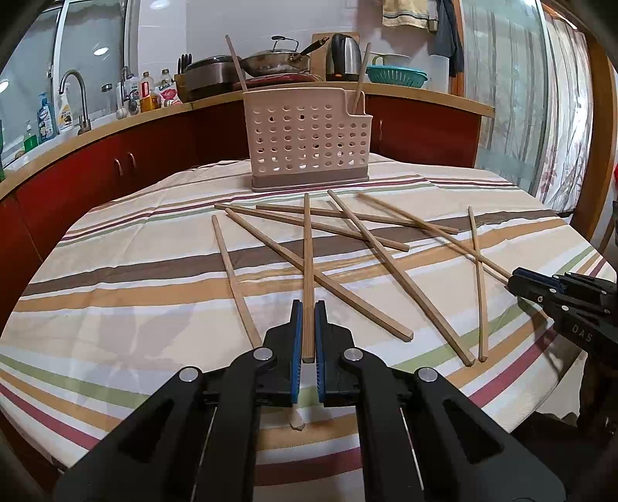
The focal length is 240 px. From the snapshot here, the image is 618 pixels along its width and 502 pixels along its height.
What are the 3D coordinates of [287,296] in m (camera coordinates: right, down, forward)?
(-0.016, 0.035, 0.172)

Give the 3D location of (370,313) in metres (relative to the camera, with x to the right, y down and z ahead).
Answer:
(0.041, 0.043, 0.153)

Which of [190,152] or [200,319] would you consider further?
[190,152]

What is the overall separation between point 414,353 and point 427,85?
1159mm

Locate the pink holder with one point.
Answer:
[307,139]

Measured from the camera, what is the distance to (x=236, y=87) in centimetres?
81.5

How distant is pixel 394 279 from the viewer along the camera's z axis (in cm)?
18.3

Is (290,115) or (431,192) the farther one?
(431,192)

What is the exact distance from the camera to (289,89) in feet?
0.829

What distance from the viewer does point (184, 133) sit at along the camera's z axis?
0.798 meters

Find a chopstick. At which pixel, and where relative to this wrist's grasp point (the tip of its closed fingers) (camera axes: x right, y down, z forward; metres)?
(308, 270), offset (-0.001, -0.019, 0.048)

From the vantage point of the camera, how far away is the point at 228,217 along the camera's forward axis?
27.3 centimetres

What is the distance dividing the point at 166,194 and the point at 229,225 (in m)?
0.199

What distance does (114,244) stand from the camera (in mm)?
237

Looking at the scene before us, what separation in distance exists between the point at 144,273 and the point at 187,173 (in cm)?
39.9

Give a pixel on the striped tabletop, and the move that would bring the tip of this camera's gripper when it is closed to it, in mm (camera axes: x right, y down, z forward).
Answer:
(116, 309), offset (-169, 18, 22)

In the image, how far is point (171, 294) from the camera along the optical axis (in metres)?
0.173

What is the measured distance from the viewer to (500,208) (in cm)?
29.2

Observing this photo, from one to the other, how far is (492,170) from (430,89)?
0.782m
